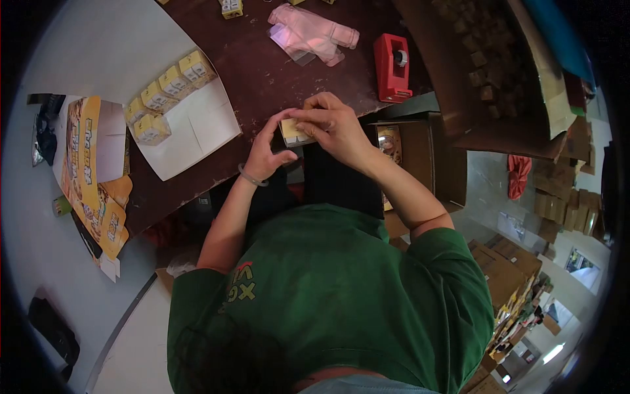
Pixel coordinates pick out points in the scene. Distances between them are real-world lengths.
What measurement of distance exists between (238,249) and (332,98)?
308 millimetres

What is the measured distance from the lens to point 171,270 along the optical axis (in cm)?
59.3

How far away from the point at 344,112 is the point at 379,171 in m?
0.104

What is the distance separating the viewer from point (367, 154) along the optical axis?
0.289 meters

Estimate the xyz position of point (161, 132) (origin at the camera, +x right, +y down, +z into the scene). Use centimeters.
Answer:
(-30.8, -12.4, 32.1)

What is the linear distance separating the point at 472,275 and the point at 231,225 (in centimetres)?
39.4

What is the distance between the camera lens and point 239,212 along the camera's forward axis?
0.357 m

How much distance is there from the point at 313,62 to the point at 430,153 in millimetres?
533

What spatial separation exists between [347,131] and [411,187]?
15.2 centimetres

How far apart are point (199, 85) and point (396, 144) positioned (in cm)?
77.6

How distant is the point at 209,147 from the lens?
0.363 metres

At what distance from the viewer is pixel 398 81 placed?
34.4 cm

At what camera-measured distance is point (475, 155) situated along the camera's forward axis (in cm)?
105.0

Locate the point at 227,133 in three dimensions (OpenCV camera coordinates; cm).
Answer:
(-16.4, -11.6, 36.5)

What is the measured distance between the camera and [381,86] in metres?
0.368

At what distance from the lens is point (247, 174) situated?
34.8 cm

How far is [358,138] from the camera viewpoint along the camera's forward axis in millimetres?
280

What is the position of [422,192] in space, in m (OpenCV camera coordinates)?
(0.204, 0.000, 0.326)
